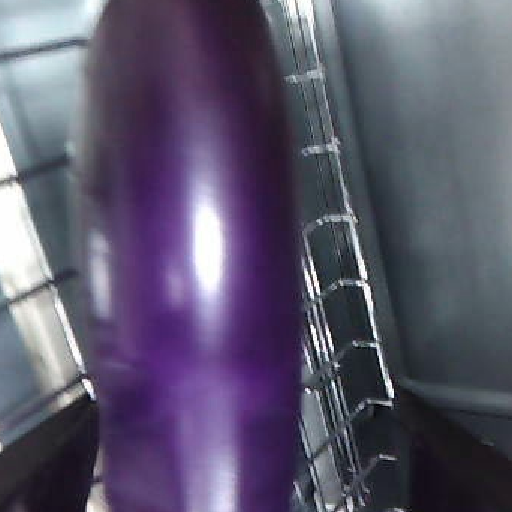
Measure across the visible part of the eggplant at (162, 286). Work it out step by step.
Actual size ≈ 3.7 cm
Endpoints: (86, 289), (300, 282)
Size in the image = sqrt((300 - 86)^2 + (289 - 282)^2) = 214 px
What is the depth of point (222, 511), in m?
0.12
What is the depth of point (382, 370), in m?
0.34
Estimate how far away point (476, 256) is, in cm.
29.4
